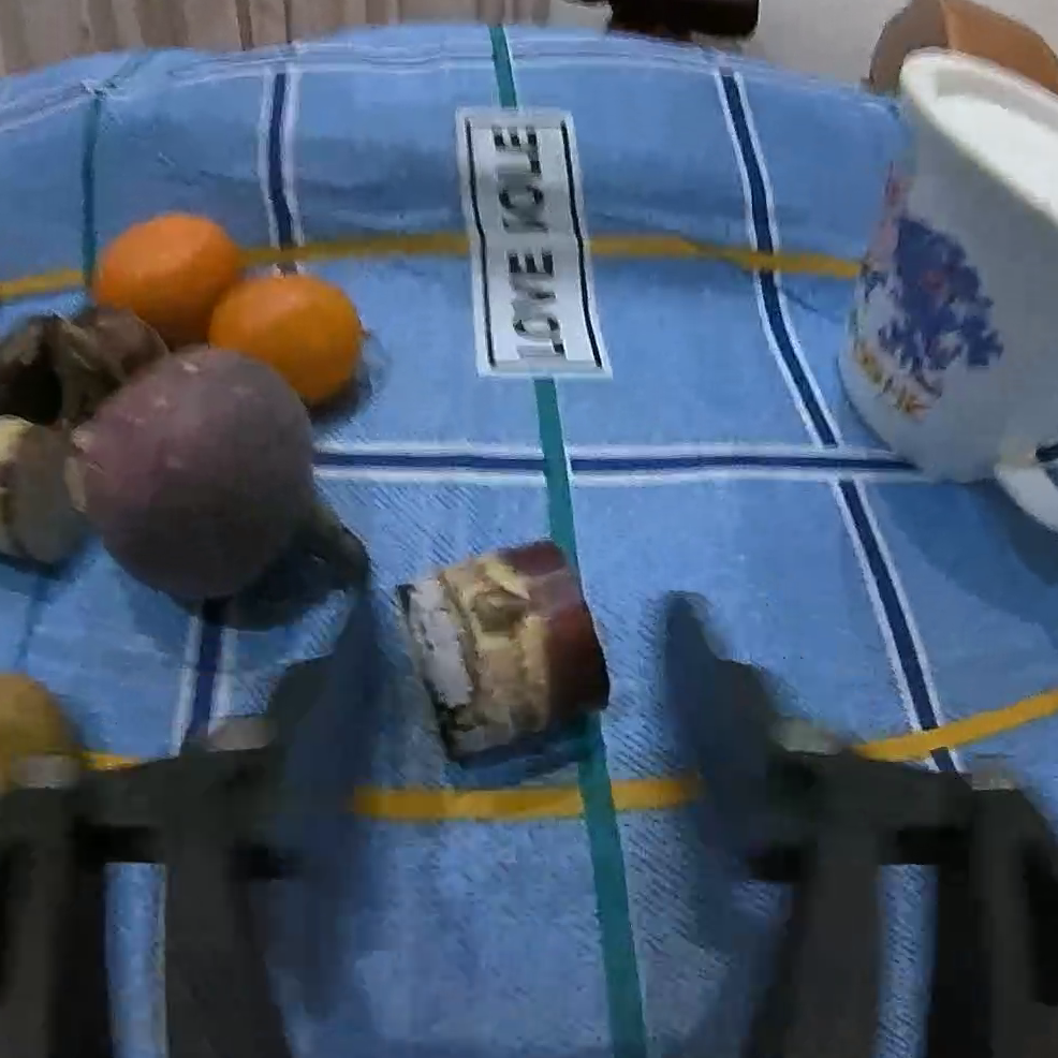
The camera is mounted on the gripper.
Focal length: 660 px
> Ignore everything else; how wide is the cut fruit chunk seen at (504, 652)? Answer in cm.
2.9 centimeters, roughly.
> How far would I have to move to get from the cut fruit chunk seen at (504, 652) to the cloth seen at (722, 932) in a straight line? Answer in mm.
Looks like 69 millimeters.
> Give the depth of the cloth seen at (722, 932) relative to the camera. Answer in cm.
Roughly 9.0 centimeters from the viewpoint.
